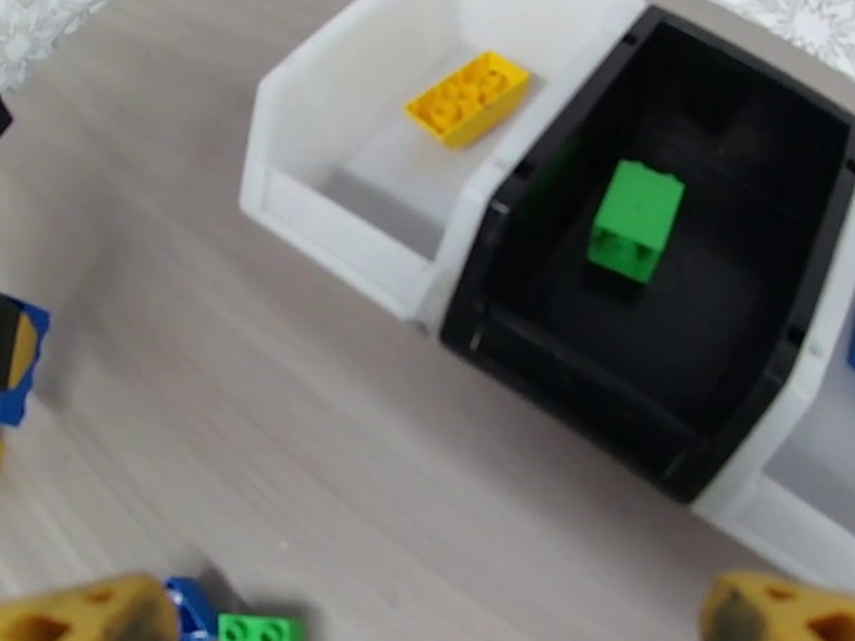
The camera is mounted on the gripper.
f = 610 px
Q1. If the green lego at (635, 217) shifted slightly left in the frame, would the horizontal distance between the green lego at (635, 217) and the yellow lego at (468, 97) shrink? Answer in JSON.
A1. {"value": "yes"}

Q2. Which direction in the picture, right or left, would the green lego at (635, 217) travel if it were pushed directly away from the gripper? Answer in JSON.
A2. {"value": "right"}

